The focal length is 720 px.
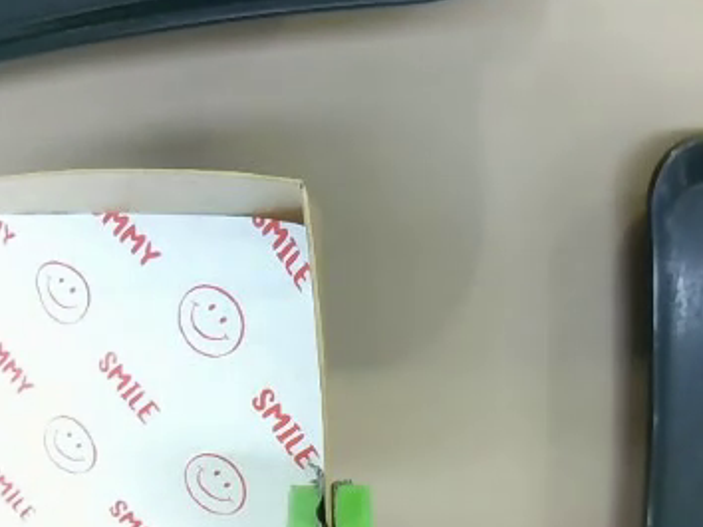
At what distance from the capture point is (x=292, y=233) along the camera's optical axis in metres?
0.154

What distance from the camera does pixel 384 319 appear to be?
1.042 feet

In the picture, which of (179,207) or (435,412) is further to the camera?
(435,412)

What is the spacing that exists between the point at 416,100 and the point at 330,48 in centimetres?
4.4

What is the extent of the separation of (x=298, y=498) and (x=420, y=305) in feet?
0.630

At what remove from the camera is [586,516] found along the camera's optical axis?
12.55 inches

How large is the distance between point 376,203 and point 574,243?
0.090 metres

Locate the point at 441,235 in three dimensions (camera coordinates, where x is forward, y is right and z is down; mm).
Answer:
(313, 39, -12)

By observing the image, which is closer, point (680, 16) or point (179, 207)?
point (179, 207)

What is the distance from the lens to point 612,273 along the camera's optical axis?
12.18 inches

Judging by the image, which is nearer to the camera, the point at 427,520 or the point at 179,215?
the point at 179,215

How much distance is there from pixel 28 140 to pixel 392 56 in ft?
0.578

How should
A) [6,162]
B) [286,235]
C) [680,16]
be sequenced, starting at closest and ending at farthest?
1. [286,235]
2. [680,16]
3. [6,162]

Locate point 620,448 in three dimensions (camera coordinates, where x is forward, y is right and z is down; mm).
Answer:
(315, 128, 84)

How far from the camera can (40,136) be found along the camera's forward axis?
322mm

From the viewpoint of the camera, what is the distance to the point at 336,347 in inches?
12.59

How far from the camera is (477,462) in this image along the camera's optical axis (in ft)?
1.049

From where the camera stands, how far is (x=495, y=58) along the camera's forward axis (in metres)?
0.306

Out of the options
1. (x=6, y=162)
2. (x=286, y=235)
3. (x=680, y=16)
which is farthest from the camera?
(x=6, y=162)

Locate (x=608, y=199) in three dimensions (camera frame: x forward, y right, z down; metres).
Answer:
(0.307, 0.114, -0.030)

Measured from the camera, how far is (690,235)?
0.301m

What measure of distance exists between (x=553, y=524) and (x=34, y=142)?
310 mm

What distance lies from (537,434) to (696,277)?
0.103m
